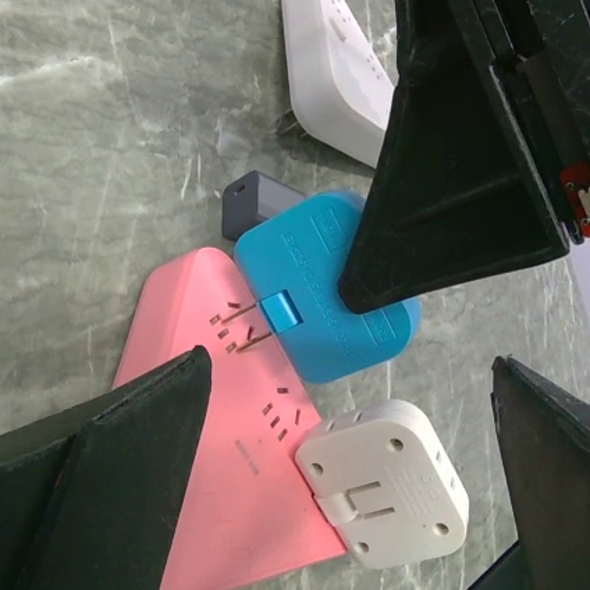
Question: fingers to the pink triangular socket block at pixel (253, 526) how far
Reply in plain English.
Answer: The pink triangular socket block sits 82 mm from the gripper's fingertips.

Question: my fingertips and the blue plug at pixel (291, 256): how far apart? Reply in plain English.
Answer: The straight-line distance between the gripper tips and the blue plug is 63 mm.

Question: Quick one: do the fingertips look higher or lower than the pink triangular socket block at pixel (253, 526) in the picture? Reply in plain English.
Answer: In the picture, the fingertips appear higher than the pink triangular socket block at pixel (253, 526).

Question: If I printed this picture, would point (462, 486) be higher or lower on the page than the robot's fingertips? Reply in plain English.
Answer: In the picture, point (462, 486) appears lower than the robot's fingertips.

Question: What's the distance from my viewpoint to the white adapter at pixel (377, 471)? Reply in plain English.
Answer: The z-distance from the camera to the white adapter at pixel (377, 471) is 209 mm.

